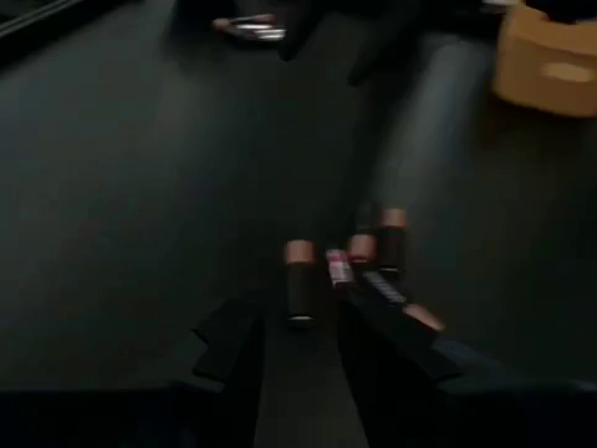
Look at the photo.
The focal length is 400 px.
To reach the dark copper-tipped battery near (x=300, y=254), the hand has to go right.
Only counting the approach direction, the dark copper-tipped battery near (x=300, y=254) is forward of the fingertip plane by 11.1 cm.
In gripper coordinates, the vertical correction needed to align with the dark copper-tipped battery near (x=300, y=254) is 3.6 cm down.
